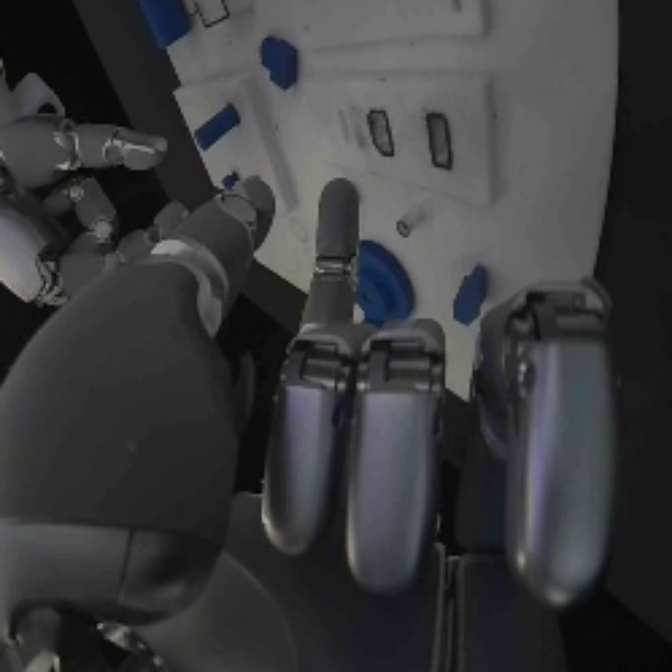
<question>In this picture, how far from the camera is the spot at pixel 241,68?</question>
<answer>Roughly 24.9 cm.</answer>
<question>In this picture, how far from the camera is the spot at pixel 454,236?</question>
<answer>Roughly 20.8 cm.</answer>
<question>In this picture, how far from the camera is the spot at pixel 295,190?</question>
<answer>Roughly 30.8 cm.</answer>
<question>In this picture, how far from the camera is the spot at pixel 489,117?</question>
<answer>Roughly 14.2 cm.</answer>
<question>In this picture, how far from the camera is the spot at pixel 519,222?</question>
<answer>Roughly 16.9 cm.</answer>
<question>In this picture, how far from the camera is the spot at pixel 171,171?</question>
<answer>Roughly 55.5 cm.</answer>
